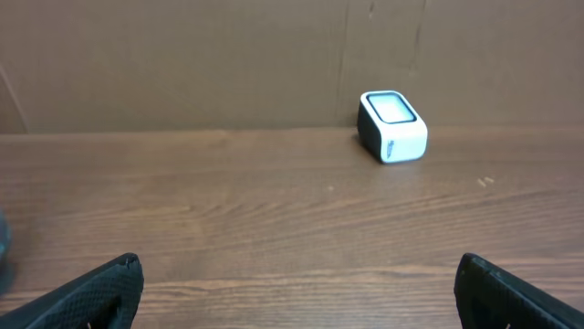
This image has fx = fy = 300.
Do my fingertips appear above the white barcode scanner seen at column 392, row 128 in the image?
No.
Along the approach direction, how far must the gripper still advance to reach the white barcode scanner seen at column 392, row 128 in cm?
Something like 39.5 cm.
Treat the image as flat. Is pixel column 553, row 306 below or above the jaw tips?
In the image, pixel column 553, row 306 is below the jaw tips.
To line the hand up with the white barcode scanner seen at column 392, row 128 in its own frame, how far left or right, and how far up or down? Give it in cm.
The gripper should go 16.5 cm right and 8.8 cm down.
